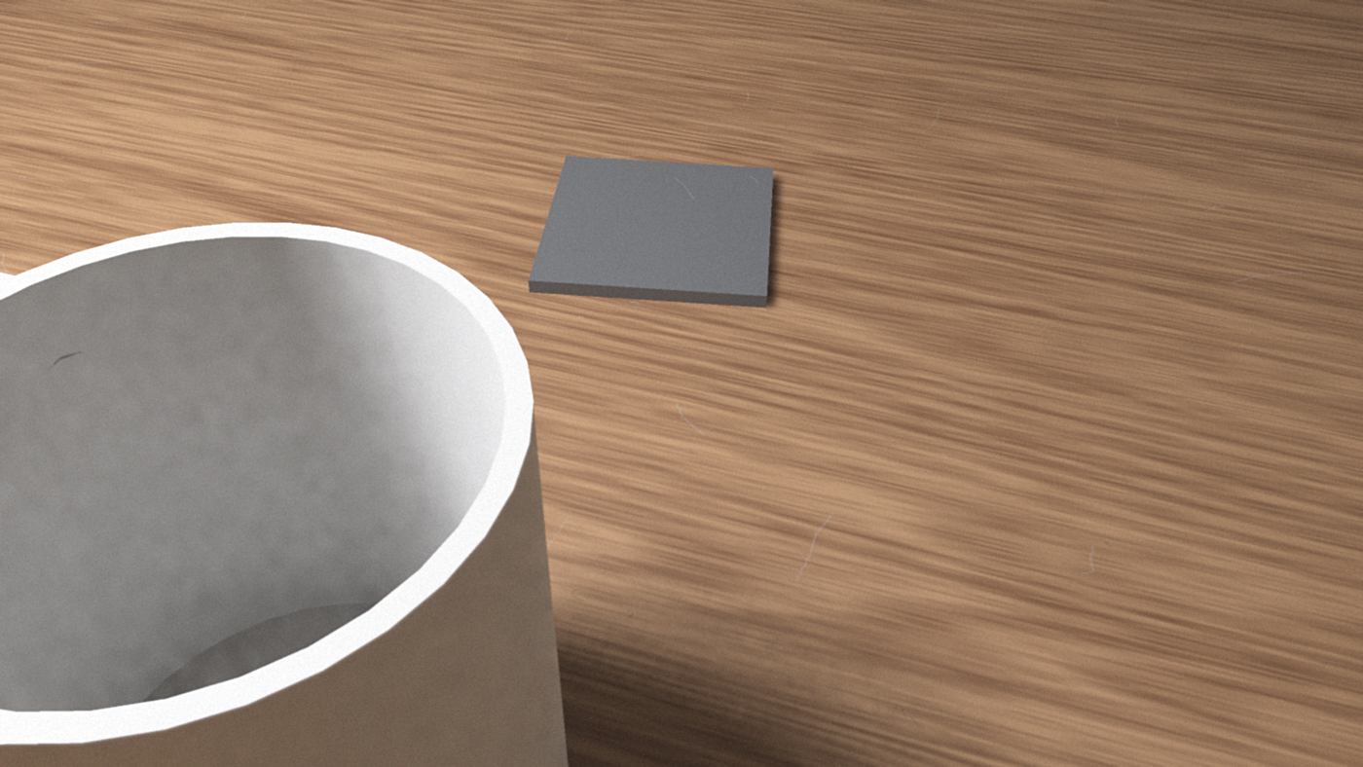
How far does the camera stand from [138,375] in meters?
0.16

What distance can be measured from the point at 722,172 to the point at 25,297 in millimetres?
201

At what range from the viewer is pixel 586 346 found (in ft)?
0.88

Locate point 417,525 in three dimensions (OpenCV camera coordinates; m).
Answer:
(-0.043, 0.023, 0.190)

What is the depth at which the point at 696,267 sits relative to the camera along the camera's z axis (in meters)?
0.29

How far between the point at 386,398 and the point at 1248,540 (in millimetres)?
168

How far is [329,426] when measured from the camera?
17.9 centimetres

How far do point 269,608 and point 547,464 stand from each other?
0.06 metres

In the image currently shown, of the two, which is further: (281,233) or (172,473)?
(172,473)

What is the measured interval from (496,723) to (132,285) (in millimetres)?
76

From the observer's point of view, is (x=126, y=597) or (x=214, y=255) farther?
(x=126, y=597)

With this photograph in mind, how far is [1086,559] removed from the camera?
0.734ft

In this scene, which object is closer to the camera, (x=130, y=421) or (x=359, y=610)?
(x=130, y=421)

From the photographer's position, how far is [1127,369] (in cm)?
26.5

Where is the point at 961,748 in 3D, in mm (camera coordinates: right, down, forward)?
(47, 61, 193)

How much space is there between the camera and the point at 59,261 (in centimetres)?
15.0

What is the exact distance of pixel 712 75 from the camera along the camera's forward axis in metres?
0.37
